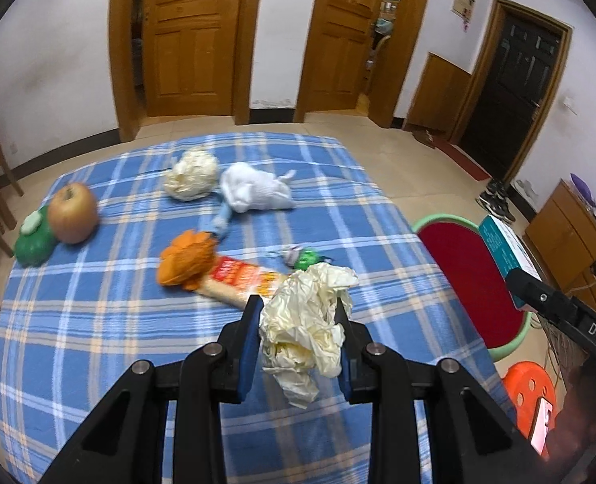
How much distance separates the camera from pixel (x=94, y=246) in cm?
Answer:
Roughly 20.7 centimeters
Along the optical axis, what's the offset from pixel (x=189, y=309) to pixel (x=331, y=60) in cm?
Answer:
Roughly 151.7 centimeters
Next: pixel (x=110, y=361) or pixel (x=354, y=49), which is closer to the camera?
Answer:
Pixel (x=110, y=361)
Measured from the camera, is pixel (x=133, y=156) farther than pixel (x=418, y=343)? True or false?
Answer:
True
